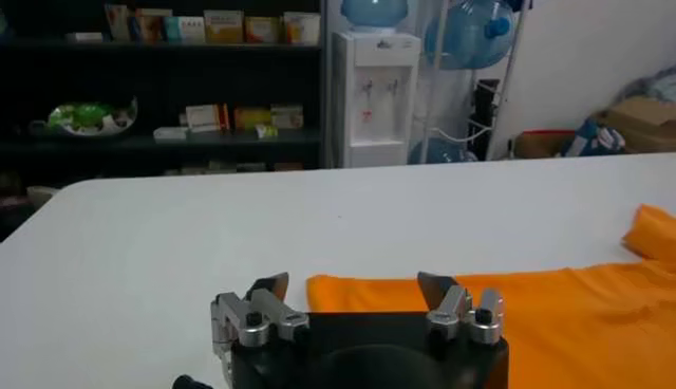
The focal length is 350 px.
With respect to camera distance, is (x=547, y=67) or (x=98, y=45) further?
(x=547, y=67)

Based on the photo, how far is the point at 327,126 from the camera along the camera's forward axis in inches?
65.28

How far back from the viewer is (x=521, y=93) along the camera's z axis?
1.920 m

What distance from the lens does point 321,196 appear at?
0.431m

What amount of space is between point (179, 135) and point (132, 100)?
307mm

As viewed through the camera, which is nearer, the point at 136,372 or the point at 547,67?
the point at 136,372

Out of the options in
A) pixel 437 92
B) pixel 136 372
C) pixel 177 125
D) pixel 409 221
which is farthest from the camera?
pixel 437 92

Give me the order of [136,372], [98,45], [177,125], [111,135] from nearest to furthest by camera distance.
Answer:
[136,372]
[98,45]
[111,135]
[177,125]

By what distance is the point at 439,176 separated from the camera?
485 mm

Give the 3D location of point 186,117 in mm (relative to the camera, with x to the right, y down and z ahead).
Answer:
(-691, -355, 1541)

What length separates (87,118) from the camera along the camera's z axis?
1354 millimetres

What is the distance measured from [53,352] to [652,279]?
487 millimetres

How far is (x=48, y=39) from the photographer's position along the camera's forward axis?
1.292m

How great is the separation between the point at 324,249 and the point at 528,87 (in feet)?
6.572

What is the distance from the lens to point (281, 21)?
1453 millimetres

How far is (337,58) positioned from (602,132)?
1.476 meters

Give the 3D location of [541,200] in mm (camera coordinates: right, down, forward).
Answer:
(251, 3, 432)

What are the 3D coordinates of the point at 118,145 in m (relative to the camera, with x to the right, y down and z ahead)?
(-0.904, -0.212, 1.398)

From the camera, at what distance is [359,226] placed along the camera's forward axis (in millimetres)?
375

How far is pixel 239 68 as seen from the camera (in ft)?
5.121

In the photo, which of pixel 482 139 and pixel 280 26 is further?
pixel 482 139

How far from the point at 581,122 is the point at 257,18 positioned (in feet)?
6.379

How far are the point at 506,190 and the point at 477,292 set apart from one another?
0.207 meters
